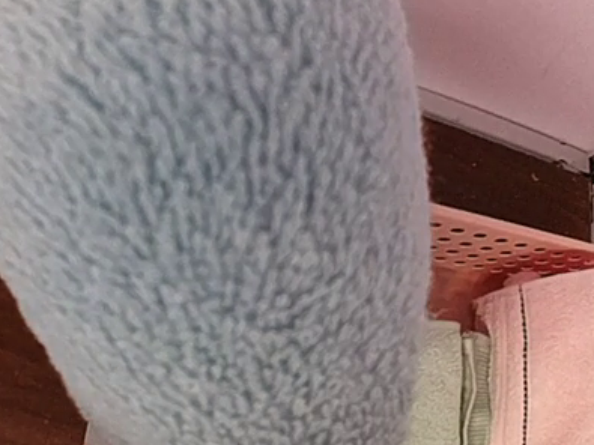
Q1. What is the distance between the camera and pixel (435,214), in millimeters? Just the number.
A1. 254

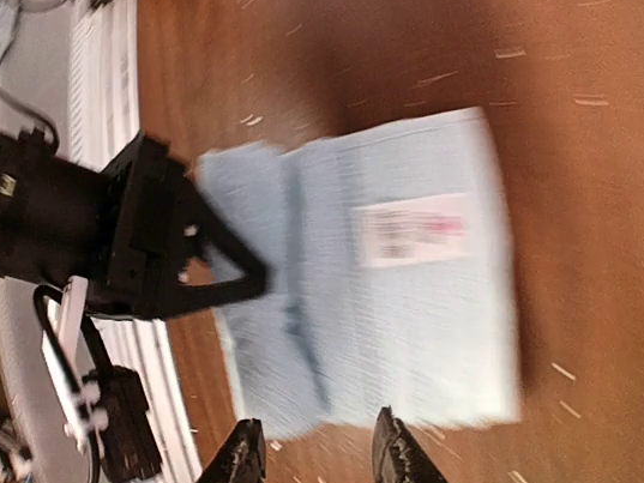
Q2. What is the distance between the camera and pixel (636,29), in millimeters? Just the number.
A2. 142

